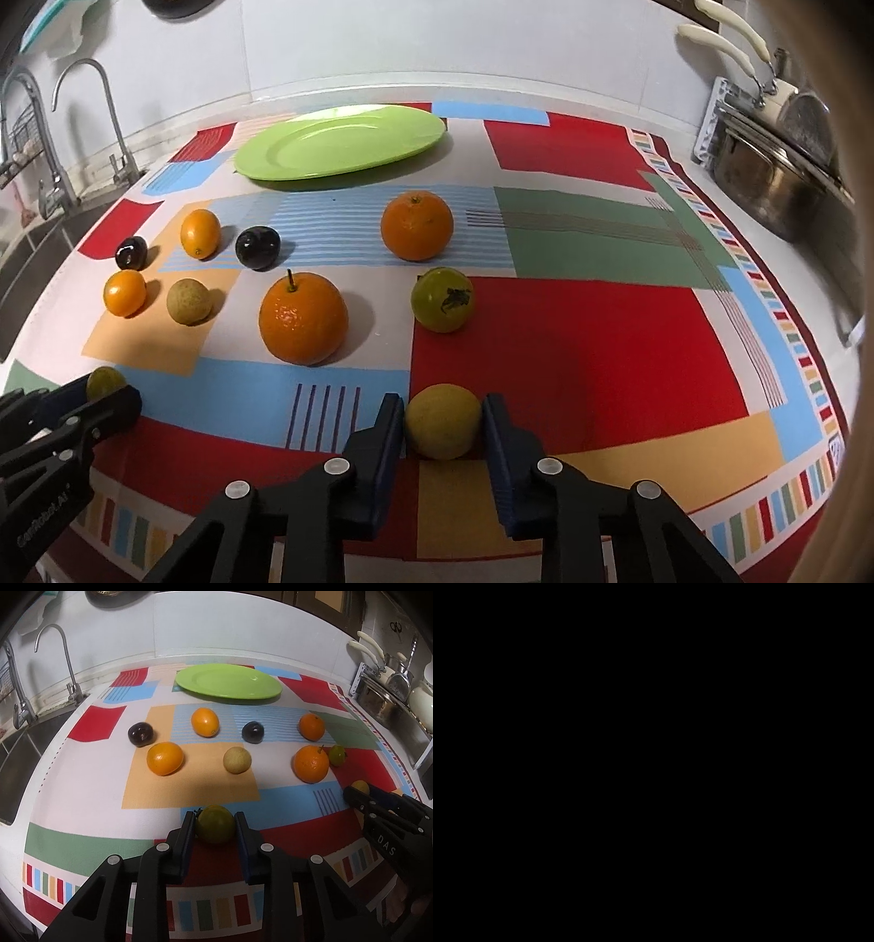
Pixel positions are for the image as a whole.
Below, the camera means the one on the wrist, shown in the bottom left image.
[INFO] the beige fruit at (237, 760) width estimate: 3 cm
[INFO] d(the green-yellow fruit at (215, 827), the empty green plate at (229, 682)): 32 cm
